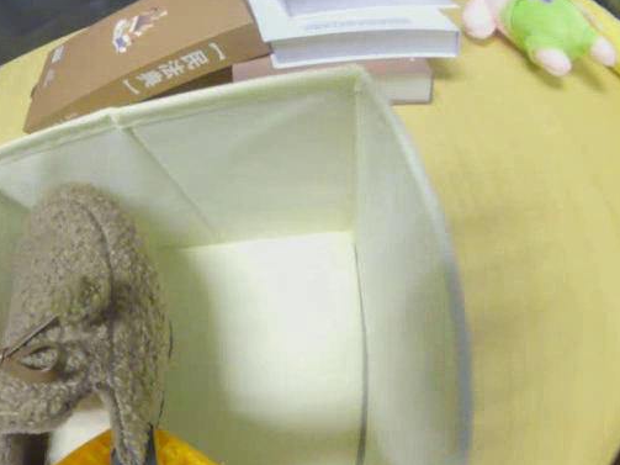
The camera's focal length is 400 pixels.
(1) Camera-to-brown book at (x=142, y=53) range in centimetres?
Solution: 32.3 cm
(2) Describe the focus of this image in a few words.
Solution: Slightly soft and blurry
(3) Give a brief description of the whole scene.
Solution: An open cream fabric box sits on a yellowish tabletop, with a fuzzy grey-brown plush item and something orange at its left side. Several books lie behind the box, including a thick brown one with Chinese characters on it. Part of a pink and green soft toy is visible at the top right.
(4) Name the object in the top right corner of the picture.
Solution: A pink and green plush toy
